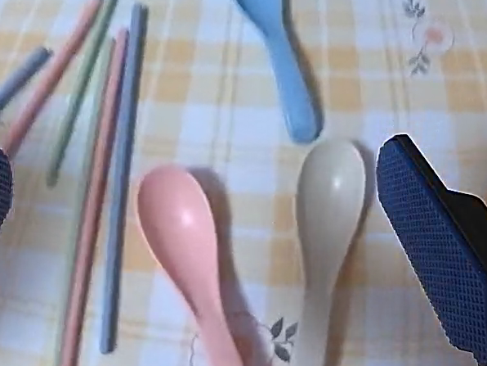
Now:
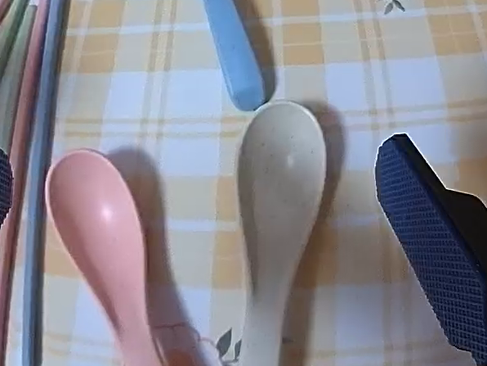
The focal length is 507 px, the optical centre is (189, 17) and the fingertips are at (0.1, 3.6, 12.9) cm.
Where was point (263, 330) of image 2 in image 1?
[313, 318]
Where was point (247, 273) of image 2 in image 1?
[303, 272]
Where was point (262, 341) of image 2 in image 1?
[312, 327]
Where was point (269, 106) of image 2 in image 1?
[321, 142]
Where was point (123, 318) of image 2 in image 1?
[200, 305]
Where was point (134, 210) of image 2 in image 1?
[211, 217]
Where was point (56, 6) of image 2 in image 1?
[134, 41]
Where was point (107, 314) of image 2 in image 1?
[186, 302]
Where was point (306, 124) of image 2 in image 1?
[352, 158]
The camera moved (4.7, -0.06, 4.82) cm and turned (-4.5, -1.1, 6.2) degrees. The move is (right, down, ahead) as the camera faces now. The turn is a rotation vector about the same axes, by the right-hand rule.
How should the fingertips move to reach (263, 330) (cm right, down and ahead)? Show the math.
In image 1: (313, 318)
Lens distortion: too large to triangulate
Depth ≈ 16.0 cm
Right of the camera ≈ 2.7 cm
Down from the camera ≈ 11.5 cm
Offset = (right, down, depth) − fingertips = (2.7, 11.5, 16.0) − (0.1, 3.6, 12.9) = (2.6, 7.9, 3.1) cm
Between the fingers? no
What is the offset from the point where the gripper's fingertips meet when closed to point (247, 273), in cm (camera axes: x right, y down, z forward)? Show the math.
In image 1: (303, 272)
Lens distortion: too large to triangulate
Depth ≈ 17.3 cm
Right of the camera ≈ 2.2 cm
Down from the camera ≈ 9.6 cm
Offset = (right, down, depth) − fingertips = (2.2, 9.6, 17.3) − (0.1, 3.6, 12.9) = (2.1, 6.0, 4.4) cm
Between the fingers? no
